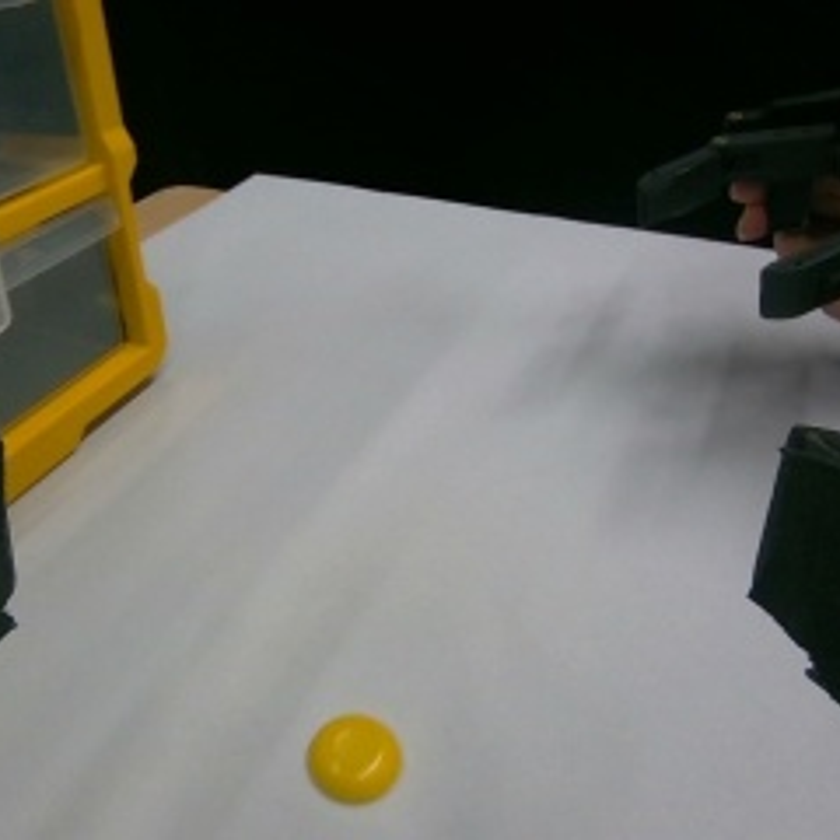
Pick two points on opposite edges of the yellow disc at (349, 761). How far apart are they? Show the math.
Physical size ≈ 3.0 cm
Edge pixels: (306, 761), (404, 761)
Size in pixels = 404 − 306 = 98 px
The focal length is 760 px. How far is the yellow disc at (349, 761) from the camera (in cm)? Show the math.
Distance = focal length × physical size / size in pixels = 760 × 3.0 / 98 = 23.3 cm
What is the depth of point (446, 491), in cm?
33.6
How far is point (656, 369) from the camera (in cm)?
40.4
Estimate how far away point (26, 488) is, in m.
0.344
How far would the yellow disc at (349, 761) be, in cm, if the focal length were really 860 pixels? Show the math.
Distance = focal length × physical size / size in pixels = 860 × 3.0 / 98 = 26.3 cm
